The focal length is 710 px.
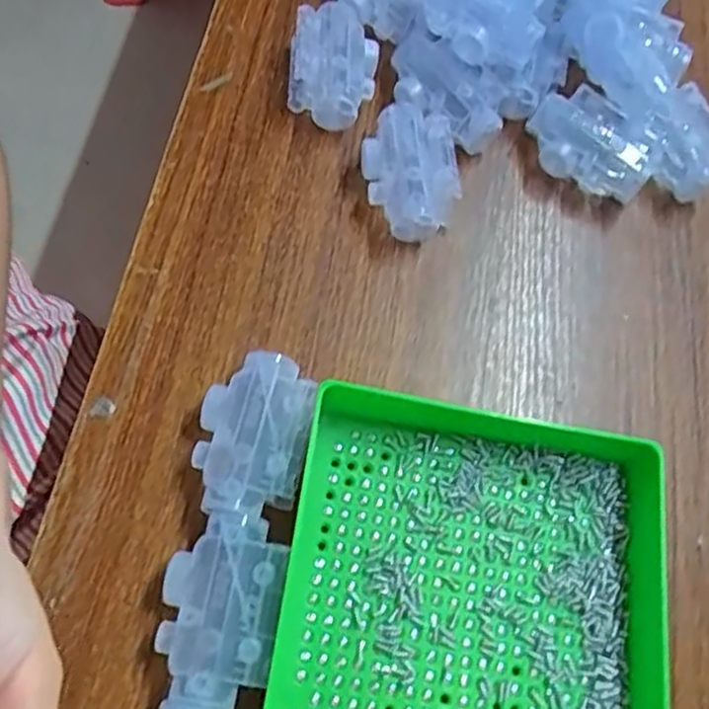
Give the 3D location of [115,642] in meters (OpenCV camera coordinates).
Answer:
(-0.094, 0.113, 0.278)

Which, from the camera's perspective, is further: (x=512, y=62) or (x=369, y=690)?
(x=512, y=62)

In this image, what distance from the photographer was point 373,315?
34.6 cm

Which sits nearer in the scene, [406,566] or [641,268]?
[406,566]

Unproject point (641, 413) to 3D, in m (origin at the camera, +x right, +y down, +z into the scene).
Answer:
(0.140, 0.029, 0.345)

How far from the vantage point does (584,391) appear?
34.6 centimetres

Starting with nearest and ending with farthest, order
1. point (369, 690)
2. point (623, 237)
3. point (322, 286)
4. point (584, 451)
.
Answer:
point (369, 690) → point (584, 451) → point (322, 286) → point (623, 237)

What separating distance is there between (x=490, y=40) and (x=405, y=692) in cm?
30.3

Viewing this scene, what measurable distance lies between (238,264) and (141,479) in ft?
0.368

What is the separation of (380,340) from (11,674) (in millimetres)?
199

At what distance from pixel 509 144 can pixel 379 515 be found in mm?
223

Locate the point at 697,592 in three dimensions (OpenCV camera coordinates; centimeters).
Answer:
(15.3, 10.6, 31.7)

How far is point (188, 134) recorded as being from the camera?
36.8cm

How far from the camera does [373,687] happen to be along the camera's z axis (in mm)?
273

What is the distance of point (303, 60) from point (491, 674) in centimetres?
30.0

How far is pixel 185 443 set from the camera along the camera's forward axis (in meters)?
0.311

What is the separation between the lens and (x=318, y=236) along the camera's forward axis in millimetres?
358

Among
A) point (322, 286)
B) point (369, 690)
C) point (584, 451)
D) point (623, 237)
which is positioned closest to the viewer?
point (369, 690)

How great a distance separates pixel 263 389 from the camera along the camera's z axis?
303 mm

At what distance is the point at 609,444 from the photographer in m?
0.298

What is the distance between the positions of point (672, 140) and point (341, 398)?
8.94 inches

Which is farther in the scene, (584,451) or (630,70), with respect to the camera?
(630,70)

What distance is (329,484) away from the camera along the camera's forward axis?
0.302 metres
